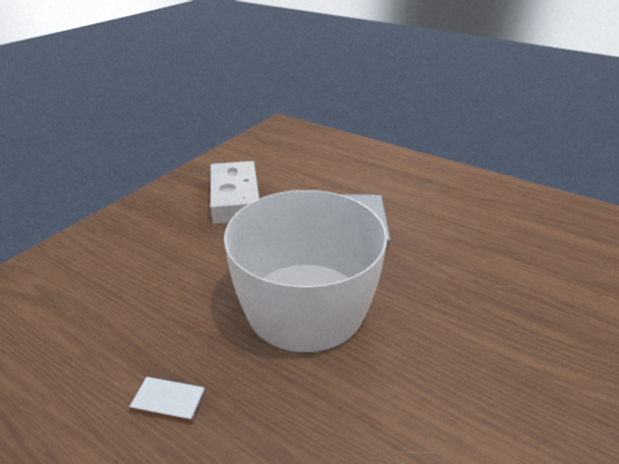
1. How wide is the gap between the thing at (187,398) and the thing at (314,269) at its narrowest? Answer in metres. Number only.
0.08
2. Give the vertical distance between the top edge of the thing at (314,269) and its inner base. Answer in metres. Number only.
0.10
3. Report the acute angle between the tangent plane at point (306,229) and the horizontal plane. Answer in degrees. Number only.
82
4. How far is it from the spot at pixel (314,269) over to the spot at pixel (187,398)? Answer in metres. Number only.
0.23
